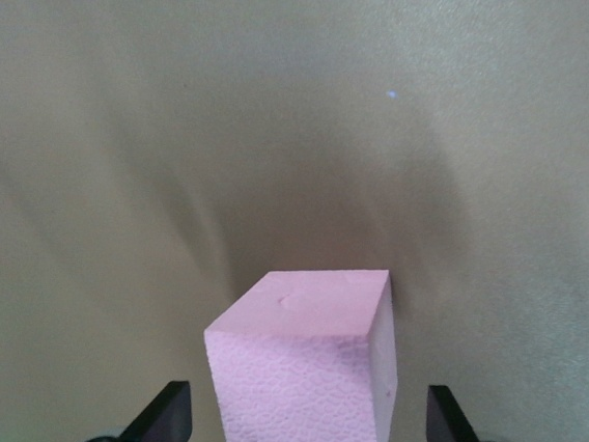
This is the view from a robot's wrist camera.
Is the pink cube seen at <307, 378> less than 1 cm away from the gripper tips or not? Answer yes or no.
No.
